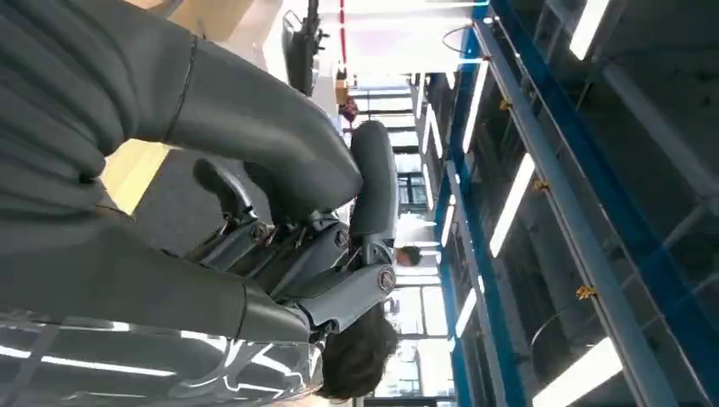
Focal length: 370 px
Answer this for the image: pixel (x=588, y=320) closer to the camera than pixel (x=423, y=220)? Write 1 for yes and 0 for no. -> 1
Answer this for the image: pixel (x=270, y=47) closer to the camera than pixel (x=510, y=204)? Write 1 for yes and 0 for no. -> 1
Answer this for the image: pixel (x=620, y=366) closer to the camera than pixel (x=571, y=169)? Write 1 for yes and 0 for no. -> 1
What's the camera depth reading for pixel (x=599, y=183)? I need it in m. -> About 2.27 m from the camera.
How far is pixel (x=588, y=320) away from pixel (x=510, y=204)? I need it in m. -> Close to 1.08 m.
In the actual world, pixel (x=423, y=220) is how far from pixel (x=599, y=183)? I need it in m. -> Somewhere around 2.85 m.
